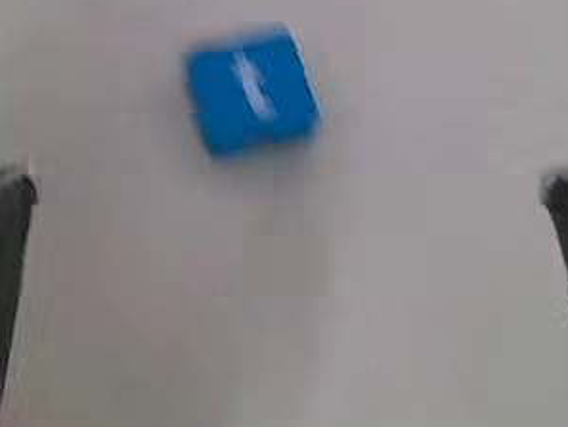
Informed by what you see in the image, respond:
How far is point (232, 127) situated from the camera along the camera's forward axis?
0.194 metres

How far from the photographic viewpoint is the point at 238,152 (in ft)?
0.664

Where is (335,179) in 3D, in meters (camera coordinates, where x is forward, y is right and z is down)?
(0.203, 0.014, -0.010)

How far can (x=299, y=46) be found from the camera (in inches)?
8.57

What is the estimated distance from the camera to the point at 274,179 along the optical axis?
0.202 metres

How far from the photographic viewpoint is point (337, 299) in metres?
0.189

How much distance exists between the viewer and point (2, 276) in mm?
88

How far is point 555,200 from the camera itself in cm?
10.0

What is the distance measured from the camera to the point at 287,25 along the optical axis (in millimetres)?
220

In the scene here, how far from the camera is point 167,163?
19.9 centimetres
